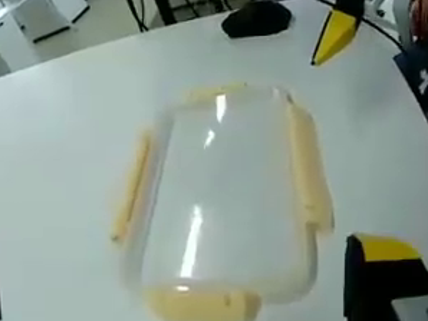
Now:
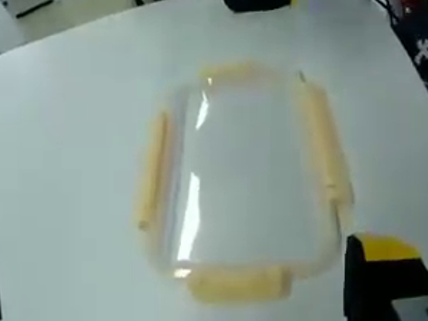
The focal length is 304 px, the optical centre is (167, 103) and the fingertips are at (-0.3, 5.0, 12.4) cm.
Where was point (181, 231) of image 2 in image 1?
[154, 246]
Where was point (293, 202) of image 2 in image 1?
[269, 224]
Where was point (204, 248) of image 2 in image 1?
[175, 264]
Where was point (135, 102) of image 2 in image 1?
[126, 121]
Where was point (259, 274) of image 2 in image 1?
[223, 296]
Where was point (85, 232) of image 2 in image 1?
[62, 243]
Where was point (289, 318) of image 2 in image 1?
out of view
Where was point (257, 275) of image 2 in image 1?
[222, 297]
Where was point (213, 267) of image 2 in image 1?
[179, 285]
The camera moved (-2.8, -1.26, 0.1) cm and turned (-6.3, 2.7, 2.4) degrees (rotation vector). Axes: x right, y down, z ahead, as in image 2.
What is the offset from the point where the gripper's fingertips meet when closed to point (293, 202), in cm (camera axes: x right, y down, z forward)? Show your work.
In image 1: (269, 224)
Lens distortion: too large to triangulate
Estimated depth ≈ 20.0 cm
Right of the camera ≈ 9.2 cm
Down from the camera ≈ 7.3 cm
Offset = (right, down, depth) − fingertips = (9.2, 7.3, 20.0) − (-0.3, 5.0, 12.4) = (9.5, 2.3, 7.6) cm
Between the fingers? no
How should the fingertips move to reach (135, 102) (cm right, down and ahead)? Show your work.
In image 1: (126, 121)
Lens distortion: small
Without the rotation = (126, 121) rotated by (6.3, -2.7, -2.4) degrees = (111, 90)
Parallax in x = 111 − 135 = -24 px
Pixels from centre = 111 − 167 = -56 px
Depth = (focal length × move right − pixels from centre × move ahead) ÷ parallax = (304 × (-2.8) − (-56) × 0.1) ÷ (-24) = (-851.2 − (-5.6)) ÷ (-24) = -845.6 ÷ (-24) = 35.2 cm
Right of the camera = (x − centre x) × depth ÷ focal length = (135 − 167) × 35.2 ÷ 304 = -3.7 cm
Down from the camera = (y − centre y) × depth ÷ focal length = (102 − 103) × 35.2 ÷ 304 = -0.1 cm
Offset = (right, down, depth) − fingertips = (-3.7, -0.1, 35.2) − (-0.3, 5.0, 12.4) = (-3.4, -5.1, 22.8) cm
Between the fingers? no
